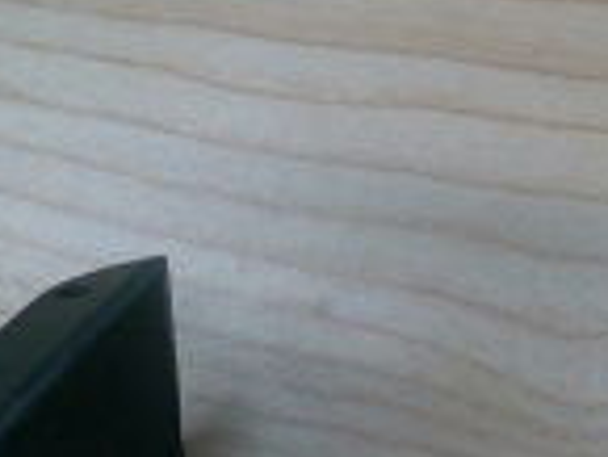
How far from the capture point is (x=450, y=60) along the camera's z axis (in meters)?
0.13

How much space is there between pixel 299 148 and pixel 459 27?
3.0cm

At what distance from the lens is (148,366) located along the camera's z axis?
0.09 metres

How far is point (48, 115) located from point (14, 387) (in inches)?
2.80

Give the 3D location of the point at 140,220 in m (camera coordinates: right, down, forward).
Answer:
(-0.020, -0.001, 0.122)

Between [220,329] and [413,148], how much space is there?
1.37 inches

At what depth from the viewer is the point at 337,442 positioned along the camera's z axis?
10.3 cm

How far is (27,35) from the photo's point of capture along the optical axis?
5.54 inches

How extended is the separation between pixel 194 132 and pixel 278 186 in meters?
0.01

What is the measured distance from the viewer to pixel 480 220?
0.376ft

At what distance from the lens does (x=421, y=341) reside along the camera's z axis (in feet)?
0.35

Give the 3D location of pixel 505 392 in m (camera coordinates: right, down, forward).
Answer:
(0.023, 0.019, 0.103)

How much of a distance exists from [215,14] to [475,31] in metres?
0.04

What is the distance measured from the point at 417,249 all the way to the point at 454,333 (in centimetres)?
1.2

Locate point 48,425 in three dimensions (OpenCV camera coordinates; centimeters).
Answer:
(-1.8, 1.4, 6.9)

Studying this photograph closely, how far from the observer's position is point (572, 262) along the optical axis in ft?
0.36

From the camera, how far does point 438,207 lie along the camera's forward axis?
11.6 cm

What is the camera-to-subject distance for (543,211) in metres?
0.11
